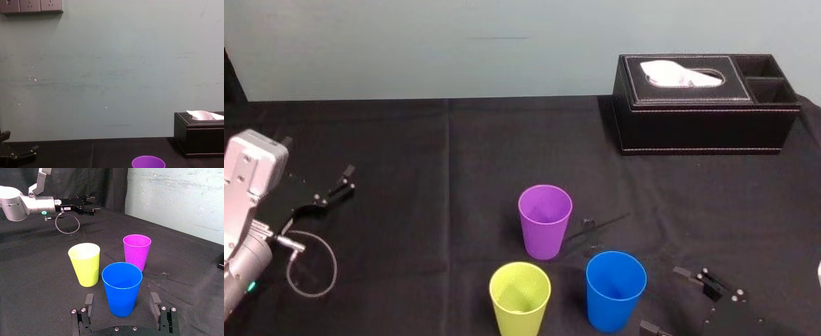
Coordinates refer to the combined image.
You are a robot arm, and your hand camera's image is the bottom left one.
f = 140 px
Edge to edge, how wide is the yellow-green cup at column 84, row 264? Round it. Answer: 5 centimeters.
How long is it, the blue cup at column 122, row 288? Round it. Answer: 9 centimeters.
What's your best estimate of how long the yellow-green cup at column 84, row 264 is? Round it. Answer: 10 centimeters.
